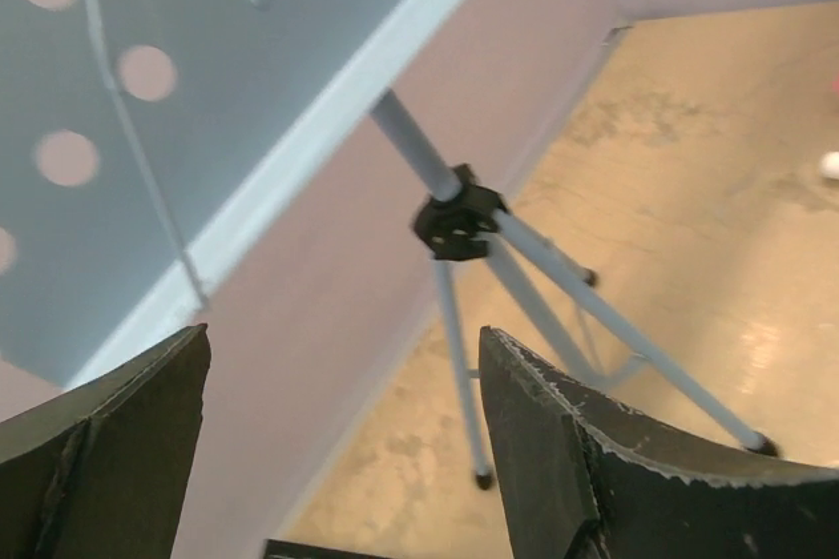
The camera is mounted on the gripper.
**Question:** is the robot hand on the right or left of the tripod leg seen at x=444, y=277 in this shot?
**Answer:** left

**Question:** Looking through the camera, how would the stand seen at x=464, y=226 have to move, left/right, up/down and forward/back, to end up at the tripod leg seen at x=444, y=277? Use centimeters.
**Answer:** 0.9 to the left, 3.3 down, 3.0 forward

